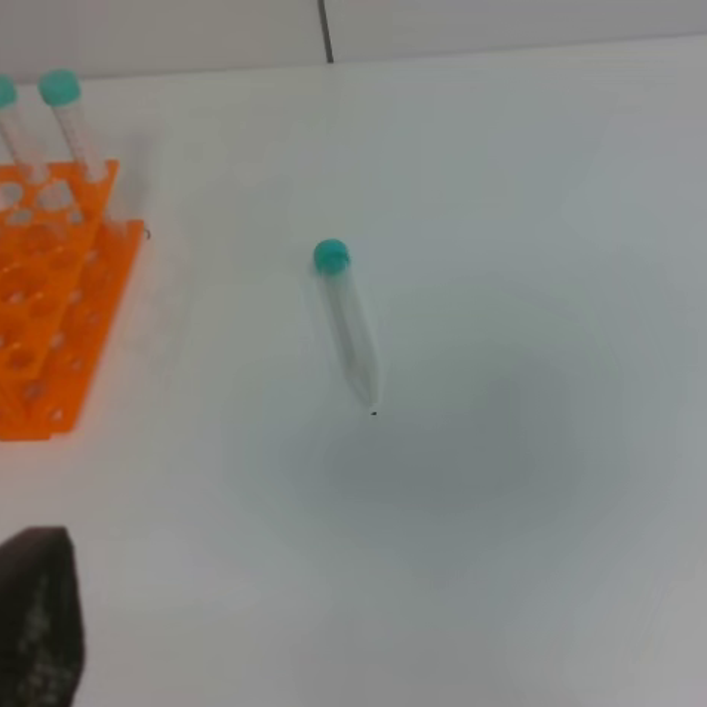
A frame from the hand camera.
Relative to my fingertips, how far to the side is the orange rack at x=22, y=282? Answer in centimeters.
Left 20.1 centimeters.
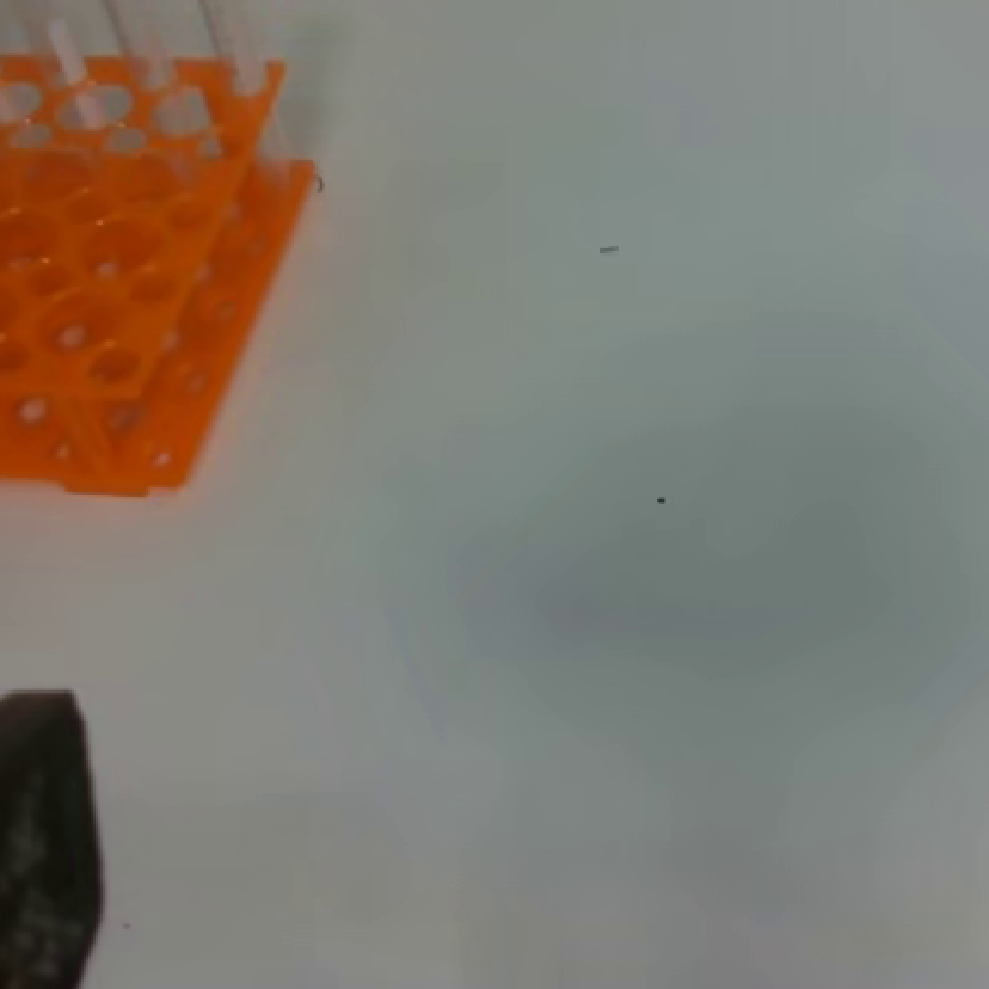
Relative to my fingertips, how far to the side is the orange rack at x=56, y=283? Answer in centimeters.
Left 18.2 centimeters.
